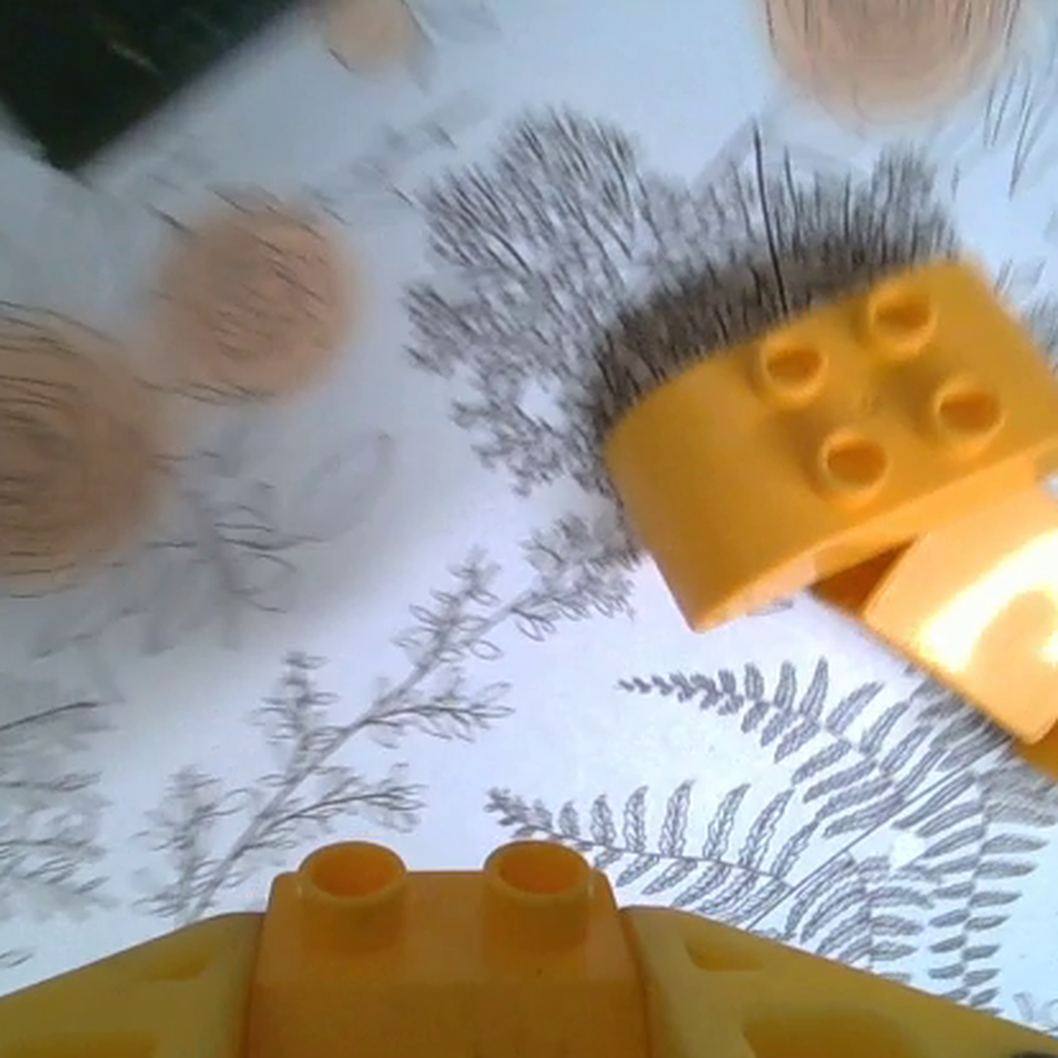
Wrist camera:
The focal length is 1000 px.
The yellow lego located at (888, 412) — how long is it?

It's 5.9 cm long.

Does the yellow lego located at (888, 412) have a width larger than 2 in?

Nope

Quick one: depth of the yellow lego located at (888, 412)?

13.1 cm, roughly.

